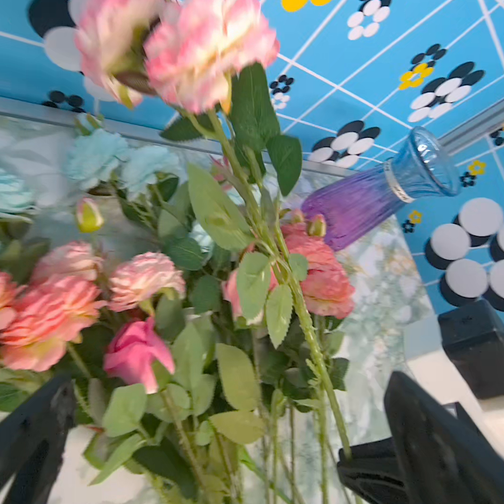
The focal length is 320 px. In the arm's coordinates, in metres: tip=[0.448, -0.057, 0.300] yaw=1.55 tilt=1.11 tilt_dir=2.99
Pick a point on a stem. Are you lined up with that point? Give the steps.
Stem: at (165, 396)
Going straight down, the gripper lands at: (156, 430)
Offset right in the picture ~ 0.004 m
Offset up in the picture ~ 0.021 m
Picture right, in the arm's axes = (cos(yaw), sin(yaw)) = (cos(1.55), sin(1.55)) = (0.021, 1.000)
Picture up, in the arm's axes = (-sin(yaw), cos(yaw)) = (-1.000, 0.021)
Move = offset right * picture right + offset up * picture up = 0.004 * (0.021, 1.000) + 0.021 * (-1.000, 0.021) = (-0.021, 0.004) m
Target = tip + move = (0.448, -0.057) + (-0.021, 0.004) = (0.427, -0.053) m
Distance to move = sqrt((-0.021)**2 + 0.004**2) = 0.021 m
Lined up (within 0.02 m)? 0.021 >= 0.02, so no
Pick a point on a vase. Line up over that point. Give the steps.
Vase: at (355, 203)
Going straight down, the gripper lands at: (156, 430)
Offset right in the picture ~ 0.265 m
Offset up in the picture ~ 0.276 m
Picture right, in the arm's axes = (cos(yaw), sin(yaw)) = (cos(1.55), sin(1.55)) = (0.021, 1.000)
Picture up, in the arm's axes = (-sin(yaw), cos(yaw)) = (-1.000, 0.021)
Move = offset right * picture right + offset up * picture up = 0.265 * (0.021, 1.000) + 0.276 * (-1.000, 0.021) = (-0.270, 0.271) m
Target = tip + move = (0.448, -0.057) + (-0.270, 0.271) = (0.178, 0.214) m
Distance to move = sqrt((-0.270)**2 + 0.271**2) = 0.383 m
Lined up already (within 0.02 m)? 0.383 >= 0.02, so no
